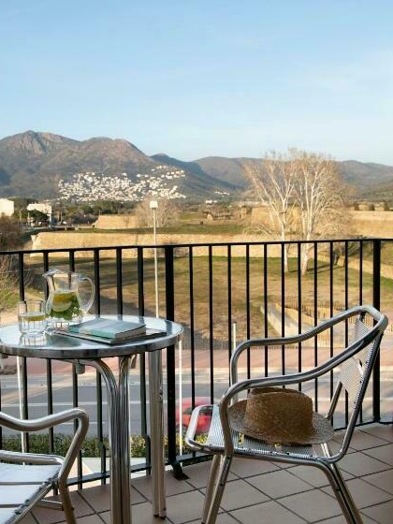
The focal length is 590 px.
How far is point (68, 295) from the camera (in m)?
1.911
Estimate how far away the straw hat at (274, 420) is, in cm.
180.5
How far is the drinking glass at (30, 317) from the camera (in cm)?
183.1
